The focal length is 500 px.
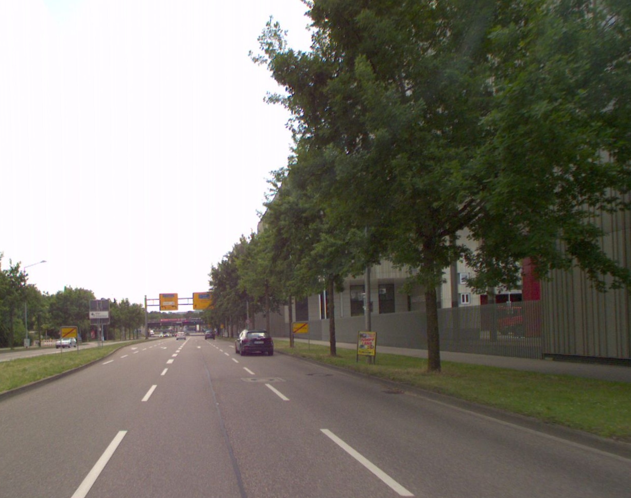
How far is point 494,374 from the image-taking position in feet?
48.2

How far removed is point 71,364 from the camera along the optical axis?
16.4 m

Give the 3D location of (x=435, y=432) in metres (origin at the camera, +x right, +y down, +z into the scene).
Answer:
(1.58, 2.55, 7.31)

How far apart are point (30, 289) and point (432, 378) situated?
45.7 meters

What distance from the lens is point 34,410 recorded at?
798 cm

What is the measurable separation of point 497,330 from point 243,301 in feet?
133

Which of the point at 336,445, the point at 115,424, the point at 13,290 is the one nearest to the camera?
the point at 336,445

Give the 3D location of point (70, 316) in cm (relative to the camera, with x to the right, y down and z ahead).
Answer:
(-3604, 931, 6700)

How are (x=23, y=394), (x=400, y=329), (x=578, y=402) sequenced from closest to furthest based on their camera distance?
(x=578, y=402) → (x=23, y=394) → (x=400, y=329)

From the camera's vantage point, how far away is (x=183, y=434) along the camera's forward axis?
21.2ft

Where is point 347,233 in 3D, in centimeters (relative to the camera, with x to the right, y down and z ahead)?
(105, -57, 2235)

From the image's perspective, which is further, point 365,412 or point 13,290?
point 13,290

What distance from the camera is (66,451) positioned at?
532 cm

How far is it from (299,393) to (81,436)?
5.70 m

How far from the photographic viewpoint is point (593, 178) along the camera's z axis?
1370cm

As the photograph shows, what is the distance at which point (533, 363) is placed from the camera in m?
18.8

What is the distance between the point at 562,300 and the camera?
20.7 meters

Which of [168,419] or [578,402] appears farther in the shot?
[578,402]

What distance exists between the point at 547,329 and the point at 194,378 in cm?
1379

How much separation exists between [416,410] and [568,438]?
2.42 metres

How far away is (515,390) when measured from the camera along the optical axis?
10.9 metres

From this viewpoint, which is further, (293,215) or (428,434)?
(293,215)

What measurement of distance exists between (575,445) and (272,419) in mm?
3925
